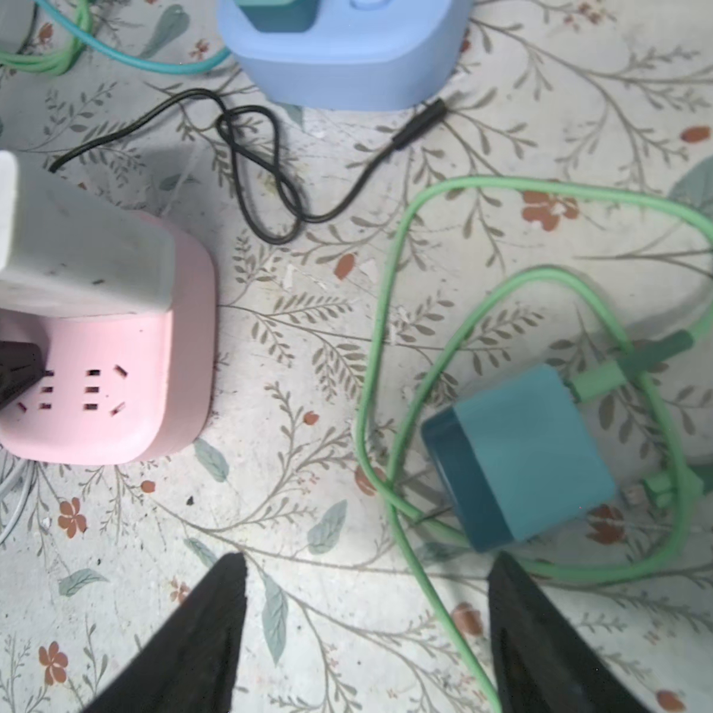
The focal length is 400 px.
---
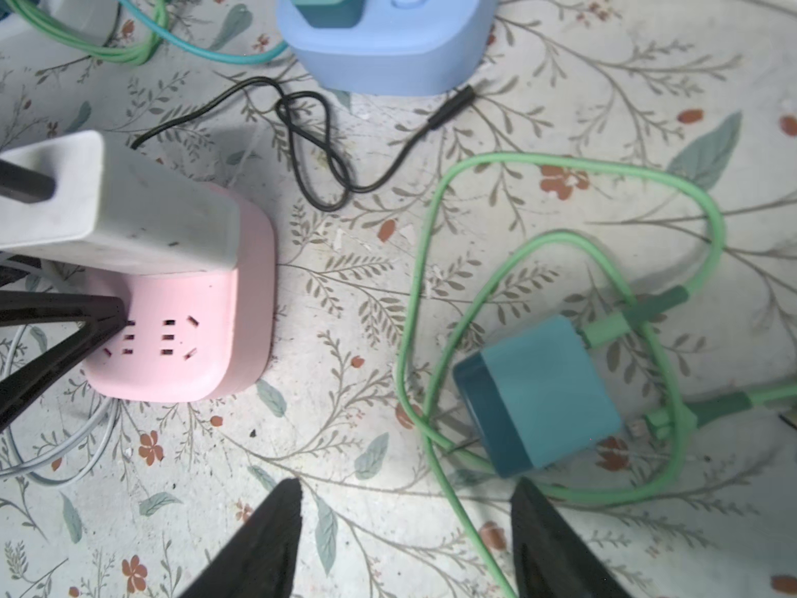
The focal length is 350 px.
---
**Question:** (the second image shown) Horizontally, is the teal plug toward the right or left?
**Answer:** Right.

